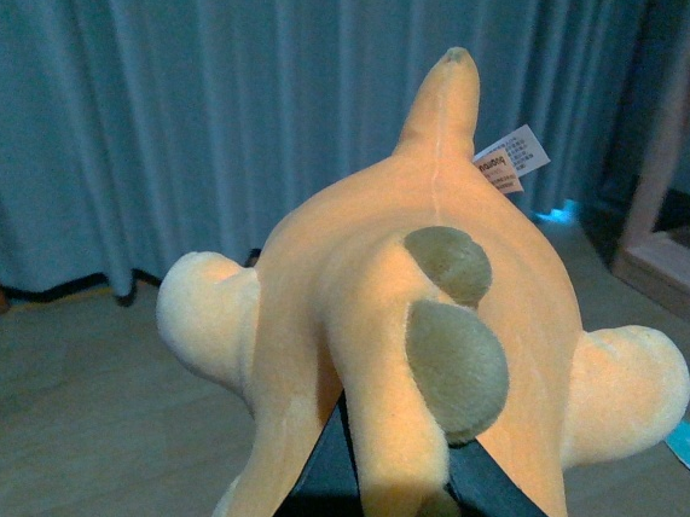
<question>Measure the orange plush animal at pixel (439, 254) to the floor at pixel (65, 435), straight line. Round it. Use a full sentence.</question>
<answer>The 3D distance between the orange plush animal at pixel (439, 254) and the floor at pixel (65, 435) comes to 87 centimetres.</answer>
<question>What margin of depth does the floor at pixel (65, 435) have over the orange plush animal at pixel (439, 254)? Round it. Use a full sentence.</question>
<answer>Measured from the camera, the floor at pixel (65, 435) sits behind the orange plush animal at pixel (439, 254) by 68 centimetres.</answer>
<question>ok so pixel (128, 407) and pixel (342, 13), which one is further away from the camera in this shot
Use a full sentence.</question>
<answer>Of pixel (128, 407) and pixel (342, 13), the camera is farther from pixel (342, 13).</answer>
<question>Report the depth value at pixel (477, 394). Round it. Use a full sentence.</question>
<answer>Pixel (477, 394) sits 7 centimetres from the camera.</answer>
